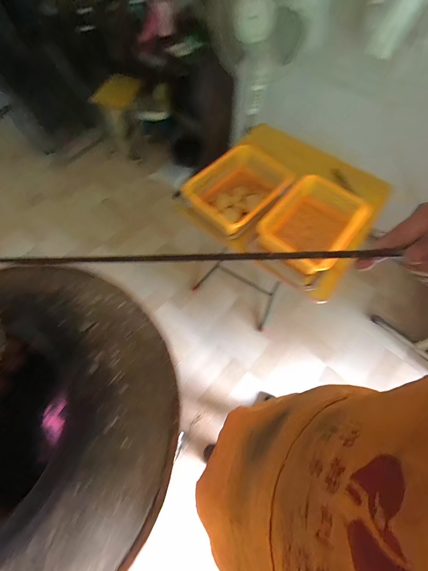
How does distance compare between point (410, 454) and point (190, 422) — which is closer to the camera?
point (410, 454)

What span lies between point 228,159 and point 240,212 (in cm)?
25.2

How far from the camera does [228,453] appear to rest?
562 millimetres

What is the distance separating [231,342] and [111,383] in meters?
0.974

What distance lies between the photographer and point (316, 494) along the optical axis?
0.260 metres

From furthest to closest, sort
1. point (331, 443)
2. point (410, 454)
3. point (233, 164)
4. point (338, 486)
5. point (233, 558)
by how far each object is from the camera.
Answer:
1. point (233, 164)
2. point (233, 558)
3. point (331, 443)
4. point (338, 486)
5. point (410, 454)

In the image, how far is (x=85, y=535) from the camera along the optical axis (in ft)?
1.475

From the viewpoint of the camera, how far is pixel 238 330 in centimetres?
147.7

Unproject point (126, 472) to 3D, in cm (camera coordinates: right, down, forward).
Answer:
(-16.3, 34.7, 49.0)

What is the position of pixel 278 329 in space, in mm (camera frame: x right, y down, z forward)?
(376, 256, 1531)

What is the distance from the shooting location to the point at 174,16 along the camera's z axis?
1701 millimetres

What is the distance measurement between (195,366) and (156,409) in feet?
2.751

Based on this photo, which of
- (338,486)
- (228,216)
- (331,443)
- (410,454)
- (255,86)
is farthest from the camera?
(255,86)

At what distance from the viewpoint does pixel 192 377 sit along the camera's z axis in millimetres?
1367

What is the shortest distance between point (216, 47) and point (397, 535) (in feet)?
6.883

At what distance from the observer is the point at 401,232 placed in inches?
9.85

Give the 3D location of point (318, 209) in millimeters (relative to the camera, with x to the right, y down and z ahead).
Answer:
(425, -311, 1076)

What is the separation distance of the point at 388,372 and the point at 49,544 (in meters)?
1.599

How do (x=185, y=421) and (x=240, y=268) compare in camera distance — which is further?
(x=240, y=268)

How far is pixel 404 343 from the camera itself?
1538 millimetres

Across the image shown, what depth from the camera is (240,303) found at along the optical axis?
151.3cm

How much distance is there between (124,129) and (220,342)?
2.154 m

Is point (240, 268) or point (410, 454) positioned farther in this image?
point (240, 268)
